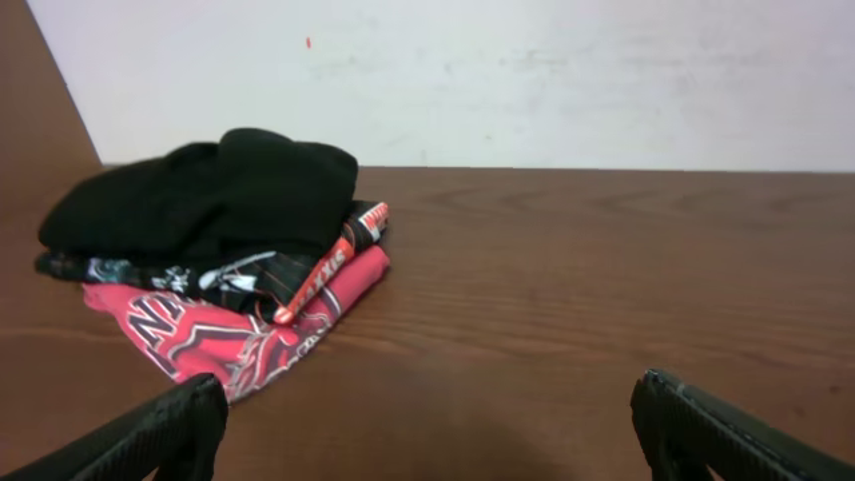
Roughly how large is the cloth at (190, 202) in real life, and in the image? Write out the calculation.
Actual span ≈ 24.7 cm
Edges: (46, 219), (354, 184)
Span in the image = √((354 − 46)² + (219 − 184)²) = 310 px
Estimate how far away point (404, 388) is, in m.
0.30
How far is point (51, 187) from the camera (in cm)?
59.9
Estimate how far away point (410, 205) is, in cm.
52.2
